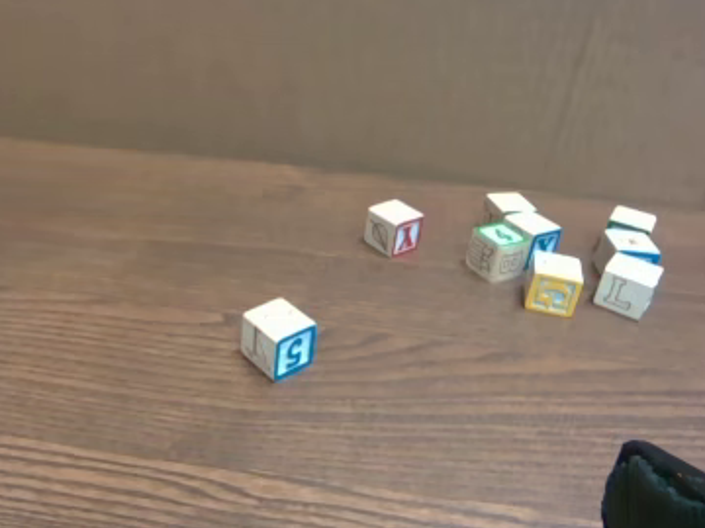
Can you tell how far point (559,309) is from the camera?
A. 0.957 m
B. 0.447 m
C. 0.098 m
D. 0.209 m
B.
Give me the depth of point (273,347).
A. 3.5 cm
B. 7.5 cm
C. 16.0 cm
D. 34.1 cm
D.
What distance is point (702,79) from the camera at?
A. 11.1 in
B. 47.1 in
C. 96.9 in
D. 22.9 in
D.
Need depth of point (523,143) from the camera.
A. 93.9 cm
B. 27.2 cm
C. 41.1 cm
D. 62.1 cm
D.
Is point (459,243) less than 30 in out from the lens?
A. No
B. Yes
B.
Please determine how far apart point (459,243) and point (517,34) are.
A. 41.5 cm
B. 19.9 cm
B.
